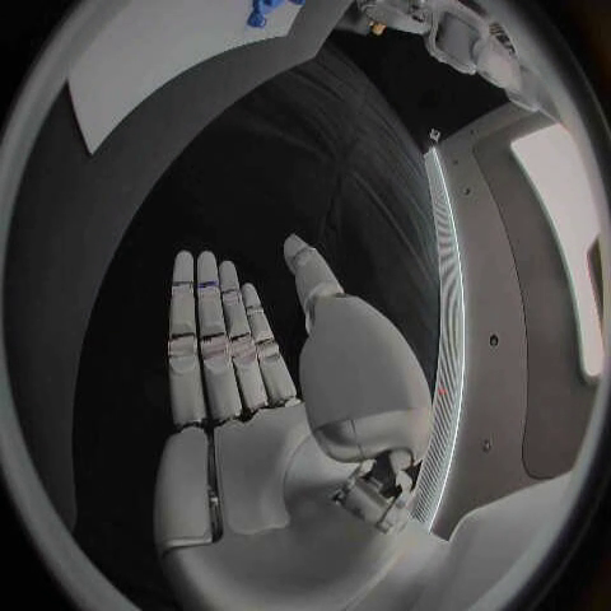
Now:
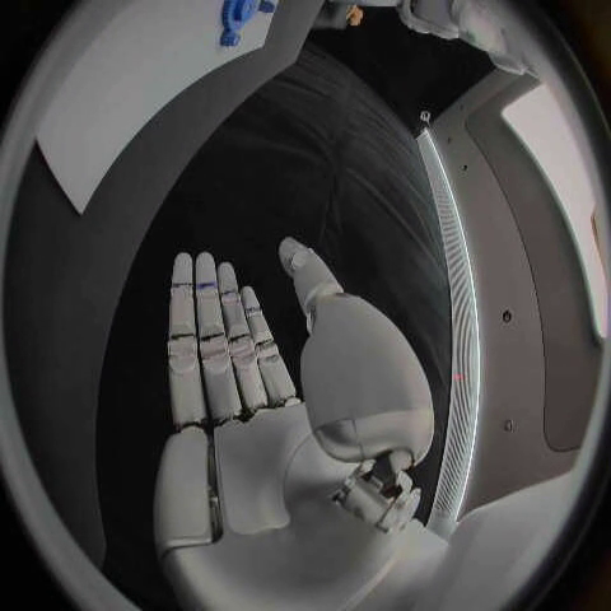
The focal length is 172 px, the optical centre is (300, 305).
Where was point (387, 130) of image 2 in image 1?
[395, 140]
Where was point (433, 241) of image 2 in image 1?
[428, 254]
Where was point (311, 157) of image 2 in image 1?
[317, 154]
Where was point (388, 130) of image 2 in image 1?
[396, 141]
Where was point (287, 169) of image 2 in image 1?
[292, 162]
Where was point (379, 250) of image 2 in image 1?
[376, 255]
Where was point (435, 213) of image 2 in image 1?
[433, 229]
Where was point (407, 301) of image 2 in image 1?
[398, 309]
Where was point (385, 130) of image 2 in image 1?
[392, 140]
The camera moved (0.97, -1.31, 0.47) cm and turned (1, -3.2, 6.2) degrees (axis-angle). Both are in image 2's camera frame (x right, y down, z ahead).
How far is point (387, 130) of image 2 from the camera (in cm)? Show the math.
Match in image 1: (395, 140)
Lens distortion: too large to triangulate
Estimated depth ≈ 142.7 cm
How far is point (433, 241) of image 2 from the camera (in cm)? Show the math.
Match in image 1: (428, 254)
Lens distortion: too large to triangulate
Estimated depth ≈ 133.7 cm
